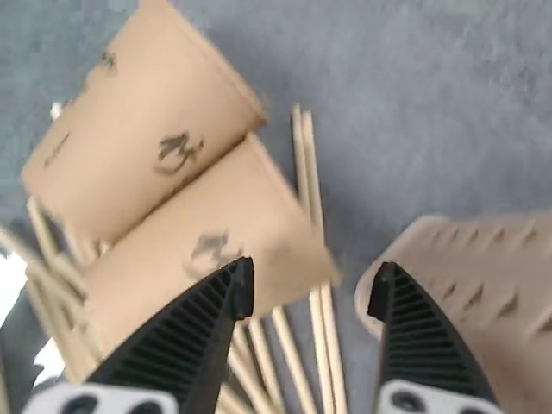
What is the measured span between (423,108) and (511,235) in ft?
0.365

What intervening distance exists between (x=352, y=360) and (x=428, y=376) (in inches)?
5.46

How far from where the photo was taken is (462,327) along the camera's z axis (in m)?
0.118

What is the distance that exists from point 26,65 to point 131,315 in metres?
0.149

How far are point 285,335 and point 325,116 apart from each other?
0.124 metres

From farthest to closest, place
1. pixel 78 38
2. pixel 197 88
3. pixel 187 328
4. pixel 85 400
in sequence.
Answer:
1. pixel 78 38
2. pixel 197 88
3. pixel 187 328
4. pixel 85 400

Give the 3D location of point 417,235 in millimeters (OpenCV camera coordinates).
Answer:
(72, 15, 210)

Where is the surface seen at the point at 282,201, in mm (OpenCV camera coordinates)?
(-1, -2, 144)

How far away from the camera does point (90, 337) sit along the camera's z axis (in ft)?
0.658

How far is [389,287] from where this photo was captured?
11.2 cm

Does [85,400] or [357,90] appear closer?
[85,400]

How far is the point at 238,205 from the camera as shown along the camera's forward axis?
0.493 feet

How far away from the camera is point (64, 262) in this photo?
202 mm

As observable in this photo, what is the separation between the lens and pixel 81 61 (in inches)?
8.35

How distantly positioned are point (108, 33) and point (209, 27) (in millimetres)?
55

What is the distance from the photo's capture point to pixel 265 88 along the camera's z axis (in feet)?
0.721

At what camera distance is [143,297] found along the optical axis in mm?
165

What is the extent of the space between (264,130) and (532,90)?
0.163m

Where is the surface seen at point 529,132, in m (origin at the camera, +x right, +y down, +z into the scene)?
(0.145, -0.045, 0.231)

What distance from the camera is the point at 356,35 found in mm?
227

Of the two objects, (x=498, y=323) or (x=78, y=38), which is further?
(x=78, y=38)

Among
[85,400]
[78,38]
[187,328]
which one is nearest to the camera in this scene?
[85,400]

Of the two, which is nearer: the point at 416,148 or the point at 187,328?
the point at 187,328
